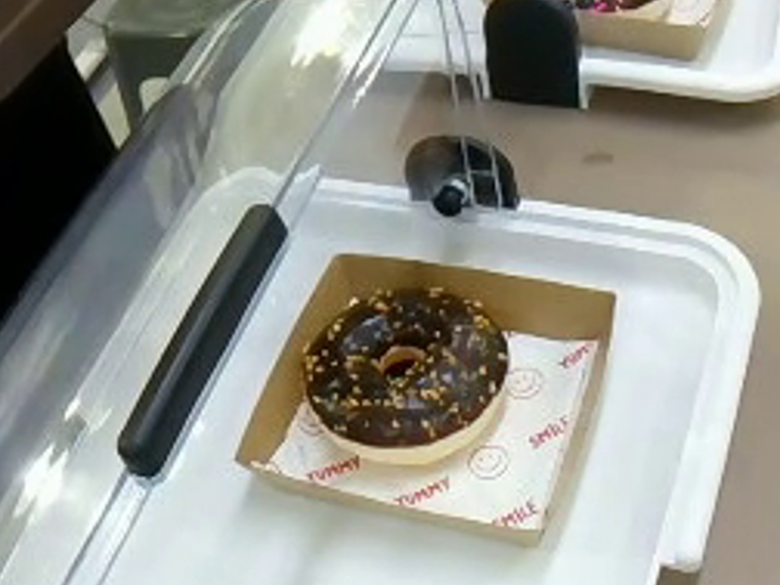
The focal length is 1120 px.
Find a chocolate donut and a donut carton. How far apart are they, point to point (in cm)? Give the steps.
Chocolate donut: pixel (410, 366), depth ≈ 49.7 cm
Donut carton: pixel (496, 484), depth ≈ 48.1 cm
Gap in the image plane ≈ 6.3 cm
Depth gap = 49.7 - 48.1 = 1.6 cm
Total distance = sqrt(gap in the image plane^2 + depth gap^2) = sqrt(6.3^2 + 1.6^2) = 6.5 cm
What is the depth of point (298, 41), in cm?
41.4
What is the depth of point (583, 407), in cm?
48.5
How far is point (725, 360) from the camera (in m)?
0.473
